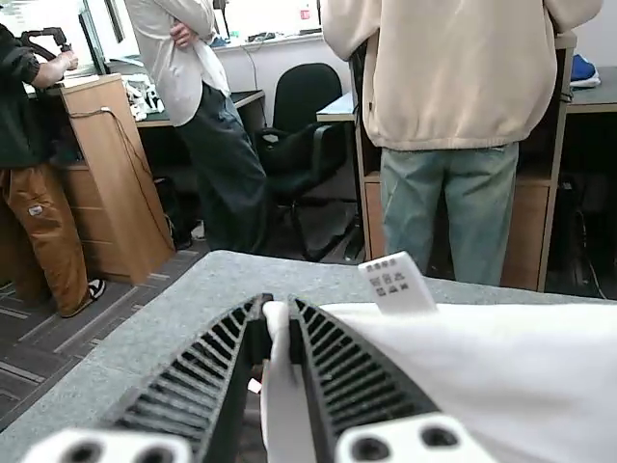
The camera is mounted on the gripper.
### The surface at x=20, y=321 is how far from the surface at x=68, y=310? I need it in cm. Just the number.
25.6

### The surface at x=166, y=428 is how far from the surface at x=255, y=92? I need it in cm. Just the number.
235.6

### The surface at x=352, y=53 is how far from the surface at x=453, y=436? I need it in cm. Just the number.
116.0

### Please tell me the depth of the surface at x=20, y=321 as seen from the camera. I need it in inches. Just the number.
81.0

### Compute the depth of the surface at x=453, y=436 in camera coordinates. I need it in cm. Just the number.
7.3

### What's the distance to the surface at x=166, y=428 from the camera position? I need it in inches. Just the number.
3.1

